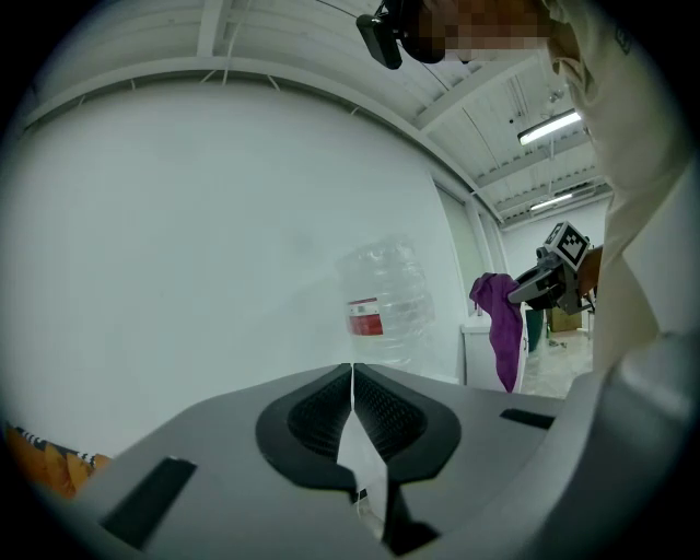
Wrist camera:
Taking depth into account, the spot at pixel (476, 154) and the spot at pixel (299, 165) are 280 cm apart.
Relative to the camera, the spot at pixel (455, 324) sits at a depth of 122 cm.
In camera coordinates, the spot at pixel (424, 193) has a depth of 140 cm.
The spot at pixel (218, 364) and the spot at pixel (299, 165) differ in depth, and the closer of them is the spot at pixel (218, 364).
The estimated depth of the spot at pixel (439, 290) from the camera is 116 cm.
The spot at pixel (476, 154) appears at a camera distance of 179 cm.
